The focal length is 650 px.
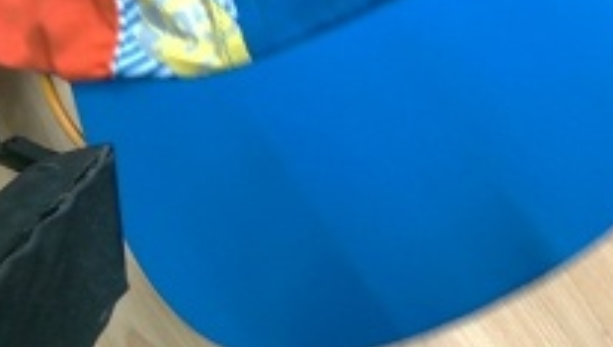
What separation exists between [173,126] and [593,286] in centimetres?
29.6

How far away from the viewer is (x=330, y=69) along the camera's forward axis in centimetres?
14.6

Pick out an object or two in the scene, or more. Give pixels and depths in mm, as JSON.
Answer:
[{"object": "blue brim", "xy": [416, 179], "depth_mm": 137}]

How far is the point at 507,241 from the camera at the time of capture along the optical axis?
0.129 metres

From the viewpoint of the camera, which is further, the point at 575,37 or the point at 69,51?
the point at 69,51

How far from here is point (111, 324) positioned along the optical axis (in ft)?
1.149

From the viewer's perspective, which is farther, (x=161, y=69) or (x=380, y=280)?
(x=161, y=69)

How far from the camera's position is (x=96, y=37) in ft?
0.575

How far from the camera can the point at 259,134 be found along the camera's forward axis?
149 millimetres

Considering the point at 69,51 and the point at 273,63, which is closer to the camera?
the point at 273,63

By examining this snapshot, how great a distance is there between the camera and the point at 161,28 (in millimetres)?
162

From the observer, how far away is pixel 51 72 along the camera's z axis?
0.190 m

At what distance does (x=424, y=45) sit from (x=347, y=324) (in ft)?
0.207

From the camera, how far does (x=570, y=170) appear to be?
0.134m

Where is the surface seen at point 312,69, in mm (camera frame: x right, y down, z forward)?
(1, -24, 146)

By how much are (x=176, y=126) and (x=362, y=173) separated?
0.049 meters

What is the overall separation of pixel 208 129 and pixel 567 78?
8.4 centimetres

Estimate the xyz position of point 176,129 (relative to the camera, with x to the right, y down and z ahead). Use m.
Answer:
(-0.032, -0.011, 0.159)
